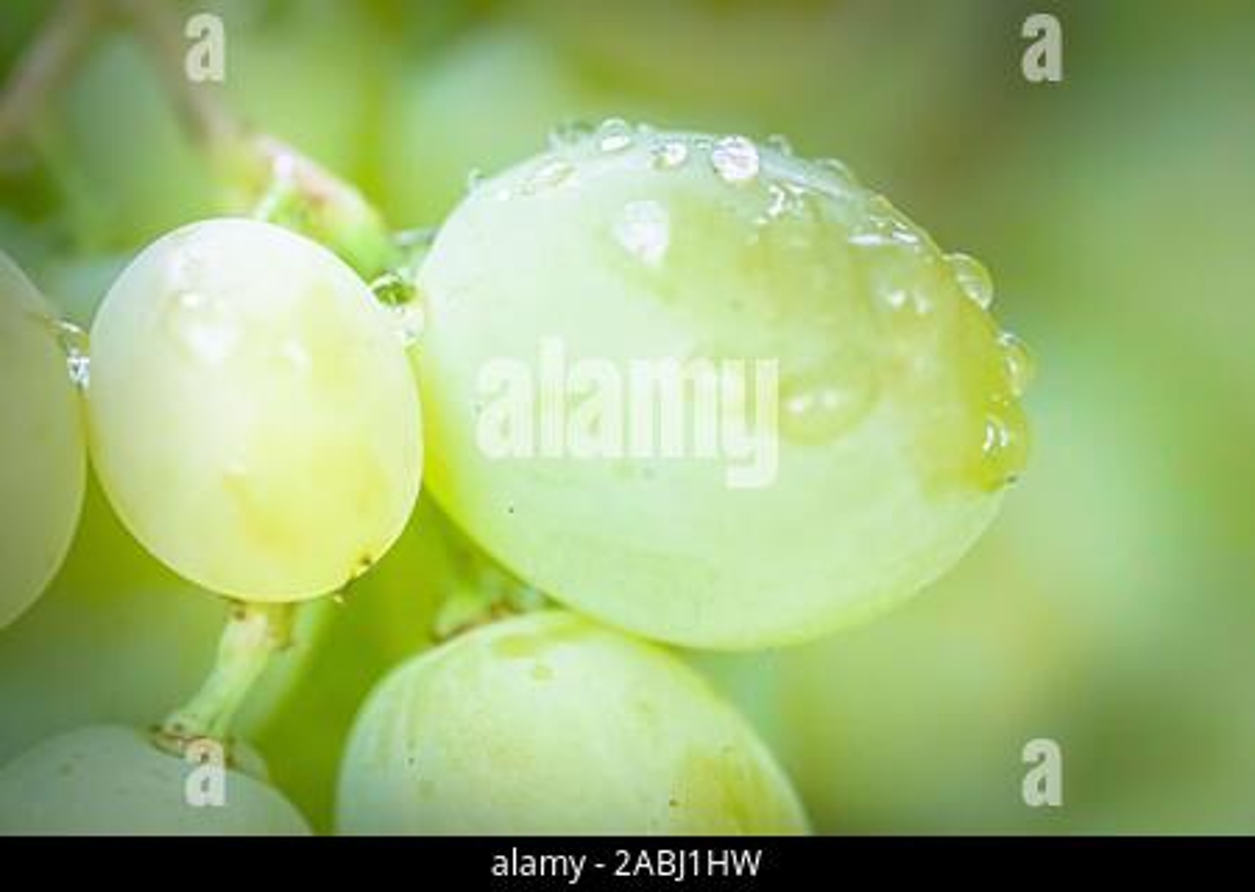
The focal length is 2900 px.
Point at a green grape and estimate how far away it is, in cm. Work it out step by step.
Position in the image: (718, 294)
Endpoints: (422, 294), (1008, 478)
Size in the image = √((1008 − 422)² + (478 − 294)²) = 614 px
Physical size ≈ 2.3 cm
Distance from the camera = focal length × physical size / size in the image = 2900 × 2.3 / 614 = 10.9 cm
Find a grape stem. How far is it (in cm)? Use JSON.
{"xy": [230, 675], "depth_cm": 11.3}
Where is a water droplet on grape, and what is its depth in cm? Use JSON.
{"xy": [824, 405], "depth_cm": 10.9}
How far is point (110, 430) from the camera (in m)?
0.11
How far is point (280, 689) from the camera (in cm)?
11.5
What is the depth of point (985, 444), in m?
0.11
